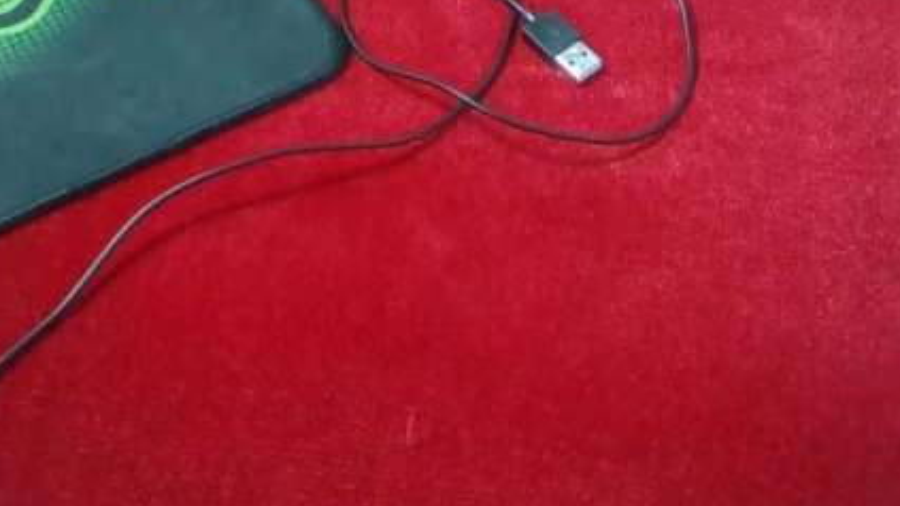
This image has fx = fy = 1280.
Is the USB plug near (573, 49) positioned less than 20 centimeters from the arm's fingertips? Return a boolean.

False

